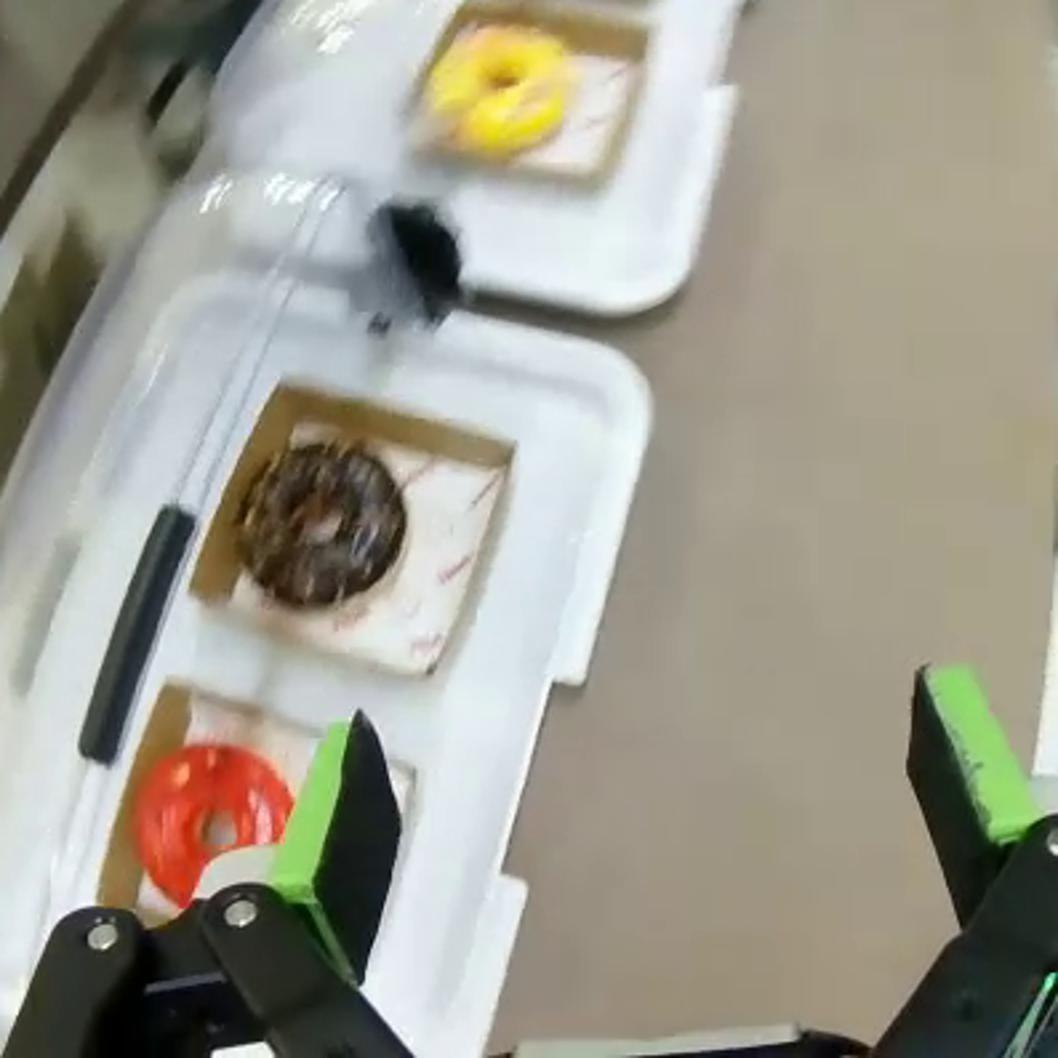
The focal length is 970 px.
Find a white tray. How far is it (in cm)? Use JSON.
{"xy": [566, 398], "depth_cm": 52.5}
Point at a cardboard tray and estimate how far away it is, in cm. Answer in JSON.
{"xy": [590, 33], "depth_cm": 62.5}
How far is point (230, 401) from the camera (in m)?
0.54
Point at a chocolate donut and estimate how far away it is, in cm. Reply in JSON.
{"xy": [323, 523], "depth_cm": 48.7}
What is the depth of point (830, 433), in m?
0.53
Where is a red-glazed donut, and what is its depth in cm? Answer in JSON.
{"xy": [209, 790], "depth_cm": 43.0}
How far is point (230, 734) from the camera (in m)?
0.47
